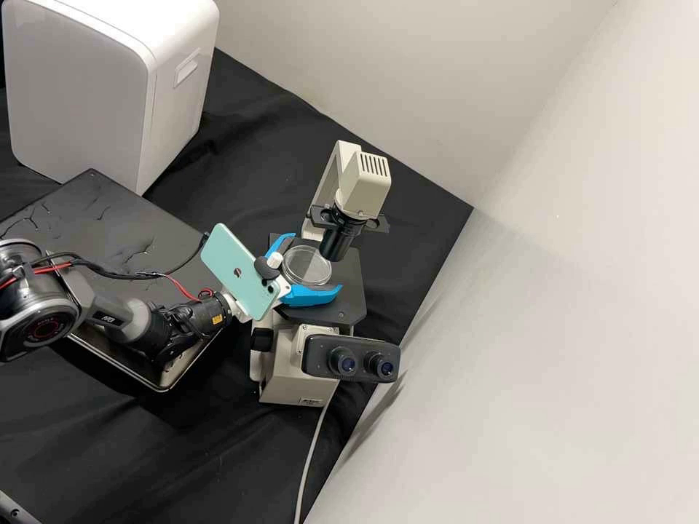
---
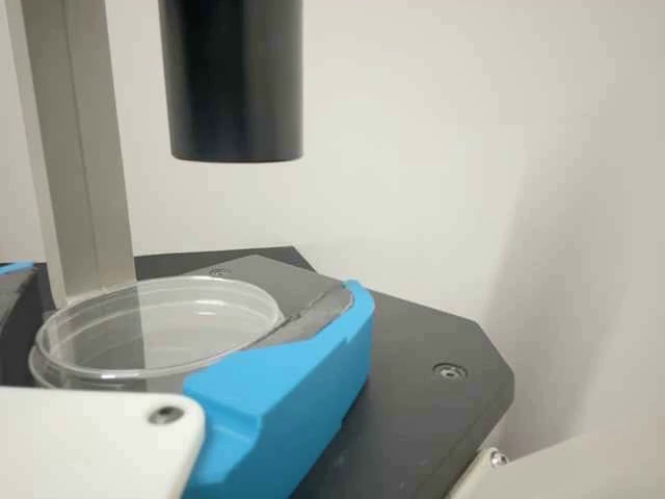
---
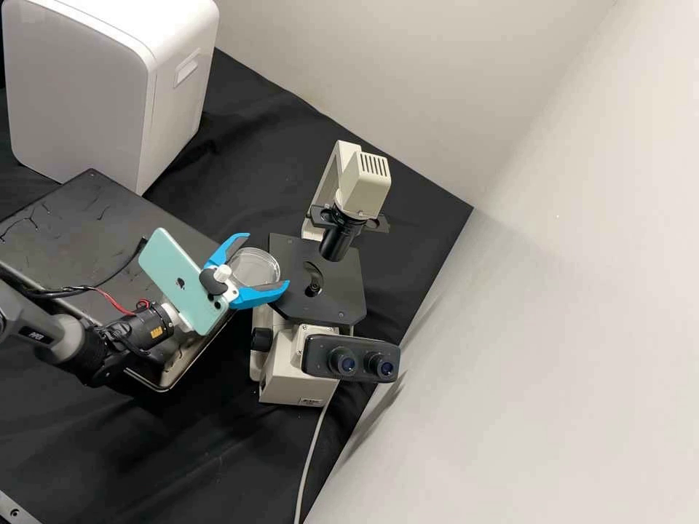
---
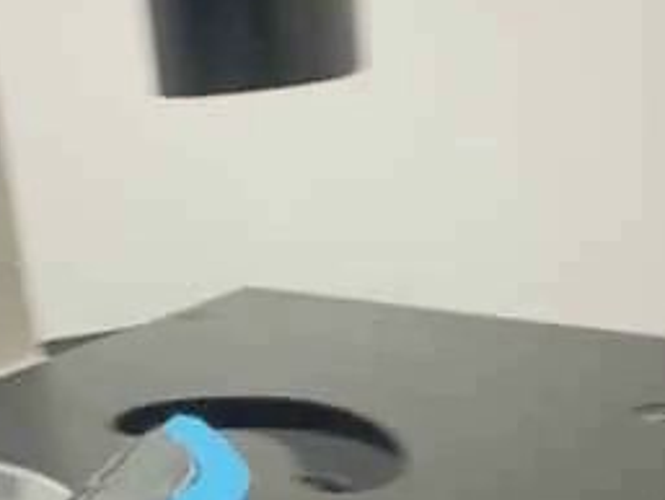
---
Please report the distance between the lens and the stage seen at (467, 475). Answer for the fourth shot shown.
8.5 inches
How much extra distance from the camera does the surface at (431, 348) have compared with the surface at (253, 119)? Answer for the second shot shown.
0.9 inches
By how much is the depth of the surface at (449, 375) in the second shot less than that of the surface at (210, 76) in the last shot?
3.0 inches
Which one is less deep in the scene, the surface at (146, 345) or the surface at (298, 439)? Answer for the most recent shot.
the surface at (298, 439)
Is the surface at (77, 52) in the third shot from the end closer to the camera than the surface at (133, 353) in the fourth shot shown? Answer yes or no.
yes
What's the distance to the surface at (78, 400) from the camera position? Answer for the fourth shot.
11.2 inches
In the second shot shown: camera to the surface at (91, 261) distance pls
10.0 inches
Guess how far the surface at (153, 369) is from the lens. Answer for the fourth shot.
12.0 inches
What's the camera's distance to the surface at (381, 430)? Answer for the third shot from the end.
5.3 inches
